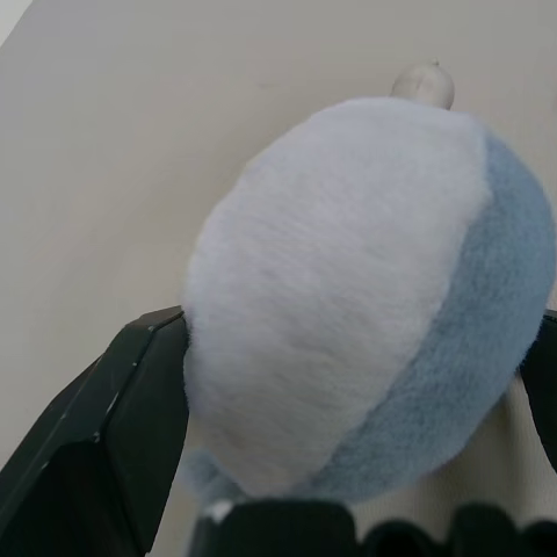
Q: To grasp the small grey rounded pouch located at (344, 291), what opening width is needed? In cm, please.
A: Around 7.4 cm across.
